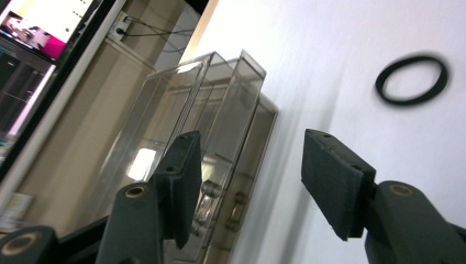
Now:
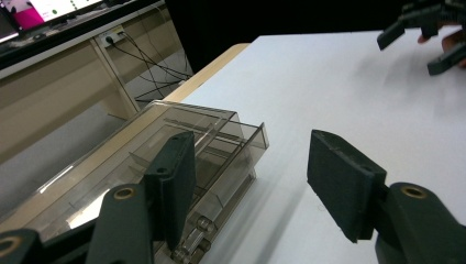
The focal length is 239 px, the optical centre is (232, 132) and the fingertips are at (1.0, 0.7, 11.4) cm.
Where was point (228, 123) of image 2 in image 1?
[209, 69]
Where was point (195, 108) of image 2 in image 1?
[180, 67]
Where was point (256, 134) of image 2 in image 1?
[239, 68]
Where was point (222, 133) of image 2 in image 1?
[214, 81]
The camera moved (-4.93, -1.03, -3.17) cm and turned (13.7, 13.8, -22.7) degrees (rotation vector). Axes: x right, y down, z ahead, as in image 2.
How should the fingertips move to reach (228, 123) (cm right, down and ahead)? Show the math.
In image 1: (209, 69)
Lens distortion: small
With the camera's turn undone = (209, 69) rotated by (-13.7, -13.8, 22.7) degrees = (167, 110)
Disparity in x = 167 - 228 = -61 px
Pixels from centre = 167 - 232 = -65 px
Depth = (focal length × move right - pixels from centre × move ahead) / disparity = (239 × (-4.93) - (-65) × (-3.17)) / (-61) = (-1178.27 - 206.05) / (-61) = -1384.32 / (-61) = 22.7 cm
Right of the camera = (x - centre x) × depth / focal length = (228 - 232) × 22.7 / 239 = -0.4 cm
Down from the camera = (y - centre y) × depth / focal length = (123 - 132) × 22.7 / 239 = -0.9 cm
From the fingertips = (right, down, depth) - fingertips = (-0.4, -0.9, 22.7) - (1.0, 0.7, 11.4) = (-1.4, -1.6, 11.3) cm
Between the fingers? no
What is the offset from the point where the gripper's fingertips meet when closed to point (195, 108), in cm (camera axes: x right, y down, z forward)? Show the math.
In image 1: (180, 67)
Lens distortion: small
With the camera's turn undone = (180, 67) rotated by (-13.7, -13.8, 22.7) degrees = (140, 95)
Disparity in x = 140 - 195 = -55 px
Pixels from centre = 140 - 232 = -92 px
Depth = (focal length × move right - pixels from centre × move ahead) / disparity = (239 × (-4.93) - (-92) × (-3.17)) / (-55) = (-1178.27 - 291.64) / (-55) = -1469.91 / (-55) = 26.7 cm
Right of the camera = (x - centre x) × depth / focal length = (195 - 232) × 26.7 / 239 = -4.1 cm
Down from the camera = (y - centre y) × depth / focal length = (108 - 132) × 26.7 / 239 = -2.7 cm
From the fingertips = (right, down, depth) - fingertips = (-4.1, -2.7, 26.7) - (1.0, 0.7, 11.4) = (-5.1, -3.4, 15.3) cm
Between the fingers? no
